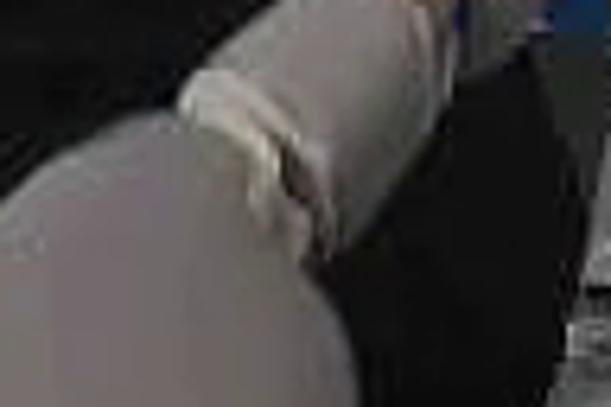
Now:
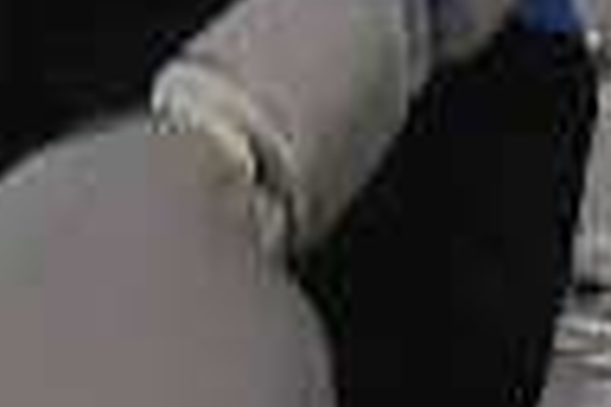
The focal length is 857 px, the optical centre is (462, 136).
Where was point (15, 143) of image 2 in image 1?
out of view
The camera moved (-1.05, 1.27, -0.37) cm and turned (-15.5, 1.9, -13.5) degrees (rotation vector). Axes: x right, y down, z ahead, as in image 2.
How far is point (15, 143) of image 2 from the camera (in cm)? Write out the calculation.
In image 1: out of view, so can't triangulate
Estimated depth ~ 82.6 cm
